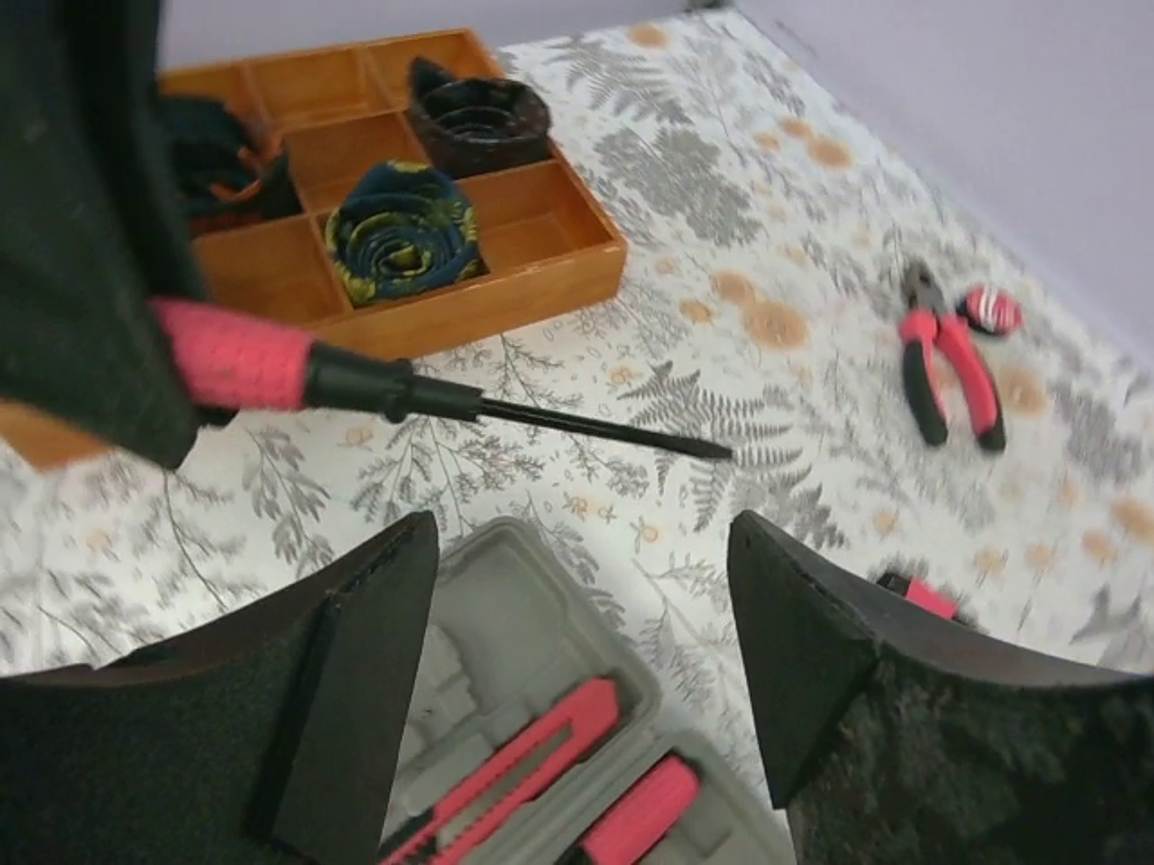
**Vertically in the frame, which direction is the wooden tray near (338, 100) from the ribbed pink handle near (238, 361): down or up?**
up

**hey, quick one: which side does the wooden tray near (338, 100) need to scoot toward to be centred horizontally in the picture?**
right

**To get the ribbed pink handle over to the wooden tray near (338, 100), would it have to move closer to the camera or farther from the camera?**
farther

